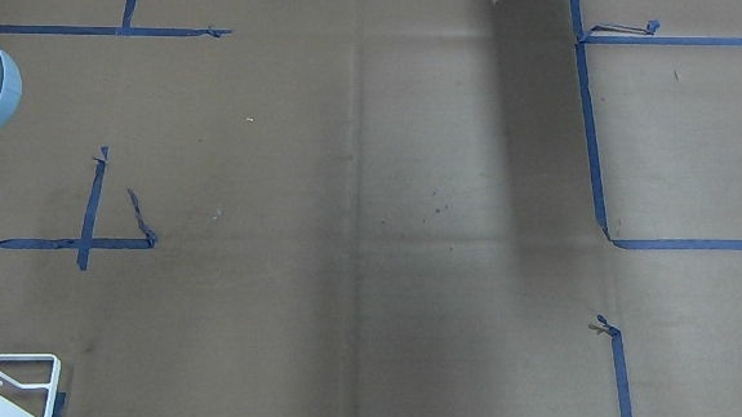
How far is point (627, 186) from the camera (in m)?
0.897
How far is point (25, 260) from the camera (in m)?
0.829
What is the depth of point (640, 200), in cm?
89.0
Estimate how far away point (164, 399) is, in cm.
77.4
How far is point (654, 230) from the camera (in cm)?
87.3
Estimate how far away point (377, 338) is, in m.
0.807
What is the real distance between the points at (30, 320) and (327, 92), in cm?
35.1
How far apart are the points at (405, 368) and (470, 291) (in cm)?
9.3
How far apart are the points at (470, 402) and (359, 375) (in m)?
0.101
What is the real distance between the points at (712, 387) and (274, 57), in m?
0.538
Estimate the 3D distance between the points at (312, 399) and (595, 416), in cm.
24.7
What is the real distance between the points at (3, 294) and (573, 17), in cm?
63.6
